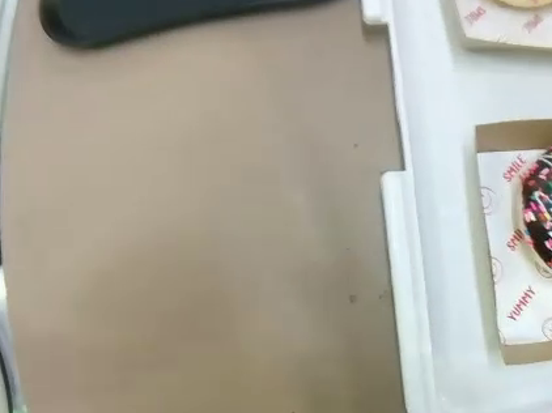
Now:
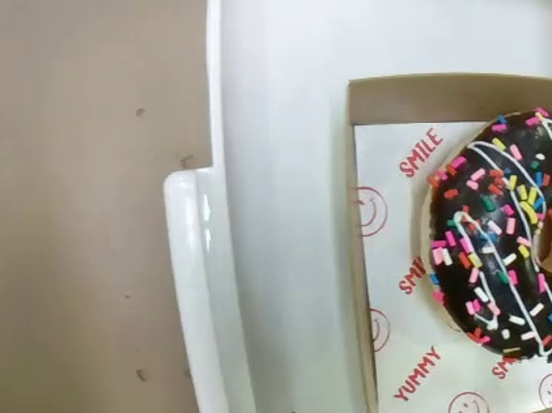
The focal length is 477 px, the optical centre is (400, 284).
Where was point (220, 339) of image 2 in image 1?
[411, 261]
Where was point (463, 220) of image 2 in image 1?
[539, 195]
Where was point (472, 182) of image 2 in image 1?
[542, 175]
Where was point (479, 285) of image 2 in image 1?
[551, 230]
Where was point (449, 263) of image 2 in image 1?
[534, 219]
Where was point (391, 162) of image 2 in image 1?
[498, 173]
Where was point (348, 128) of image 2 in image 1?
[475, 153]
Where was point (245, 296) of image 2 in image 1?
[419, 249]
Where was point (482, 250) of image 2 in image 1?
[550, 210]
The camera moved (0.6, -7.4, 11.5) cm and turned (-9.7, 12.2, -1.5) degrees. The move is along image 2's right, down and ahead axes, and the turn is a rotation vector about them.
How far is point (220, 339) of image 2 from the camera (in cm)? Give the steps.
Same point in image 1: (411, 261)
Lens distortion: too large to triangulate
Depth by eye ~ 13.7 cm
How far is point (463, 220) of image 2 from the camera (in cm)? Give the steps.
Same point in image 1: (539, 195)
Lens distortion: too large to triangulate
Depth by eye ~ 14.7 cm
